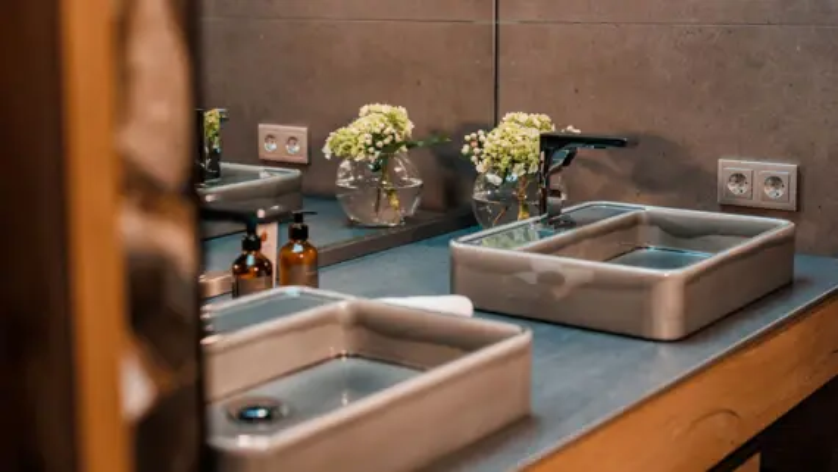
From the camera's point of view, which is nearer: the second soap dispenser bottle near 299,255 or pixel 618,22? The second soap dispenser bottle near 299,255 sits closer.
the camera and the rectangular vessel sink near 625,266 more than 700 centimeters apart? No
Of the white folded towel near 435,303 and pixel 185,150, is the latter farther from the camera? No
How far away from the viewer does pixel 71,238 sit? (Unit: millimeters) Depth: 1451 millimeters.
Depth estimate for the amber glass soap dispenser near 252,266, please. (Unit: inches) About 114.1 inches from the camera.
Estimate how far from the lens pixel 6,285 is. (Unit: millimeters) It's 1455 millimeters away.
